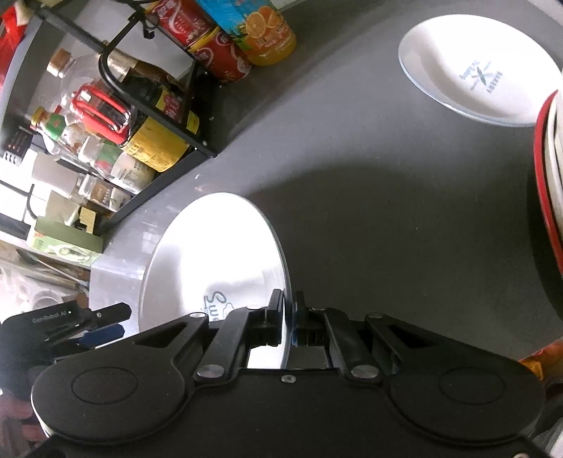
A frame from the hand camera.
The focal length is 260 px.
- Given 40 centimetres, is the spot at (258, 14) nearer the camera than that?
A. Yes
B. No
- A. Yes
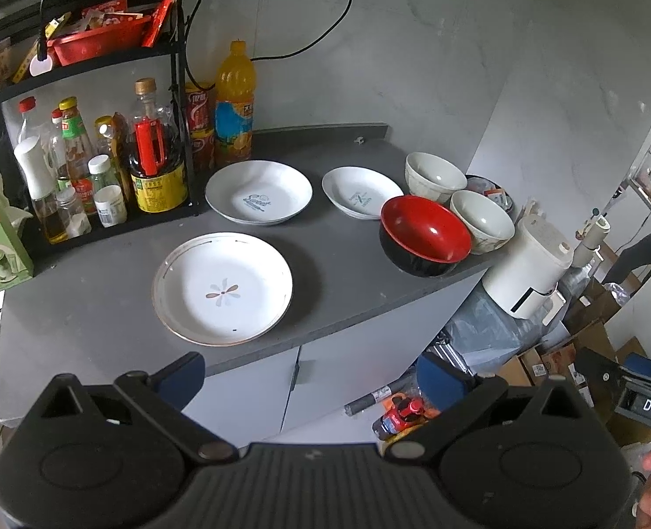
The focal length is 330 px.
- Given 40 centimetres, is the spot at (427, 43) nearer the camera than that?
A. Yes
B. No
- B. No
